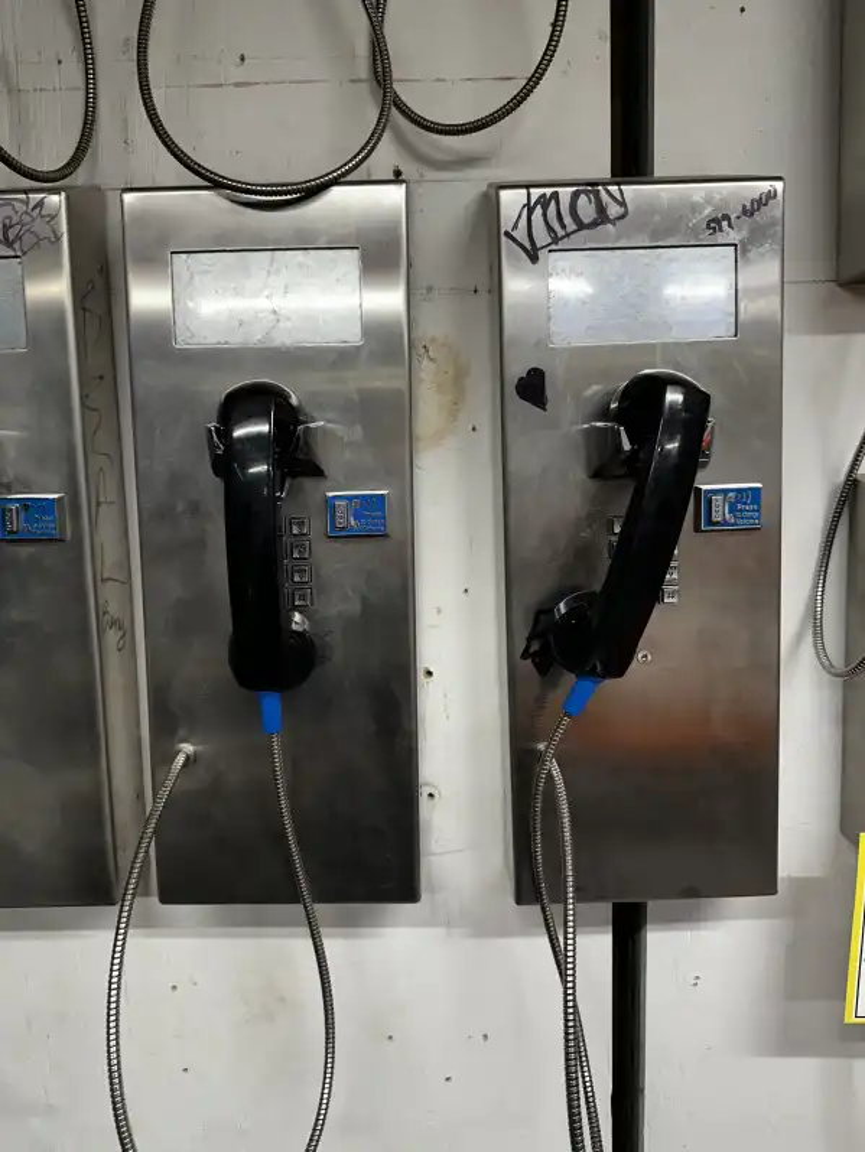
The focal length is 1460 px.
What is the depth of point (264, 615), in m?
1.018
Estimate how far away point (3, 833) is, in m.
1.132
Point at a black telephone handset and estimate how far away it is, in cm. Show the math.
Position in the image: (257, 531)
Opposite edges: (254, 381), (269, 690)
Apparent size = √((269 − 254)² + (690 − 381)²) = 309 px
Actual size ≈ 21.6 cm
Distance from the camera = focal length × actual size / apparent size = 1460 × 21.6 / 309 = 102.1 cm
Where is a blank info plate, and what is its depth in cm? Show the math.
Position in the image: (267, 298)
Opposite edges: (174, 300), (360, 296)
Apparent size = √((360 − 174)² + (300 − 296)²) = 186 px
Actual size ≈ 13.5 cm
Distance from the camera = focal length × actual size / apparent size = 1460 × 13.5 / 186 = 106.0 cm
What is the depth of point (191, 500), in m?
1.080
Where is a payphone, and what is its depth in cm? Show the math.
Position in the image: (331, 547)
Opposite edges: (262, 212), (285, 900)
Apparent size = √((285 − 262)² + (900 − 212)²) = 688 px
Actual size ≈ 50.9 cm
Distance from the camera = focal length × actual size / apparent size = 1460 × 50.9 / 688 = 108.0 cm
